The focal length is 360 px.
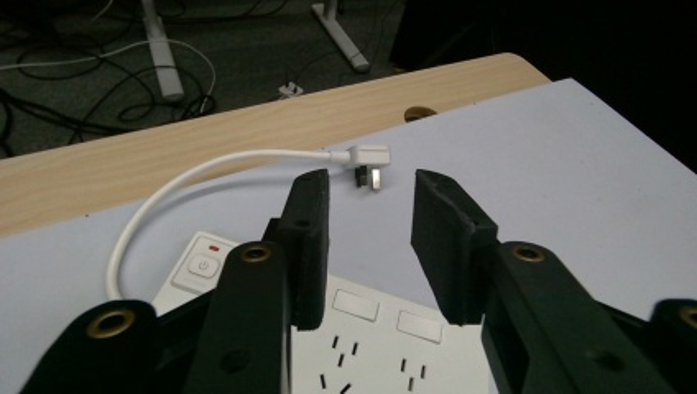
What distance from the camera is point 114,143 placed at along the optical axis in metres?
0.34

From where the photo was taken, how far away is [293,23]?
1632 mm

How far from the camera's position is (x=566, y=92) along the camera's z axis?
0.47m

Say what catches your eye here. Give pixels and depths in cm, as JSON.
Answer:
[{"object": "white angled plug", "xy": [367, 155], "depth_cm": 30.2}]

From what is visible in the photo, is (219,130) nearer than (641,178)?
Yes

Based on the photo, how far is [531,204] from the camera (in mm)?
343

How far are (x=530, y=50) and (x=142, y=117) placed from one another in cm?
123.4

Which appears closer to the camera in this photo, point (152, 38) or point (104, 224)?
point (104, 224)

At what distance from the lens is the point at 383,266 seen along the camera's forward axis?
27.8 cm

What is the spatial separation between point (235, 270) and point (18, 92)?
1.55 m

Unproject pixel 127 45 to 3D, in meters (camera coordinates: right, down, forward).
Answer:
(-0.854, -0.589, 1.366)

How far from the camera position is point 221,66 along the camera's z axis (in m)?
1.38

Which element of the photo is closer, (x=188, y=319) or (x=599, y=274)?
(x=188, y=319)

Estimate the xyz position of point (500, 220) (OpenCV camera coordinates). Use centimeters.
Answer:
(13.8, 2.1, 32.5)

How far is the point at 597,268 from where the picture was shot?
313mm

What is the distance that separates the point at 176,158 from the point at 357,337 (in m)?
0.24

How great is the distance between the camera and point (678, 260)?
0.34 meters

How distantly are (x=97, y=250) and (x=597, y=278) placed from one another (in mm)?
400
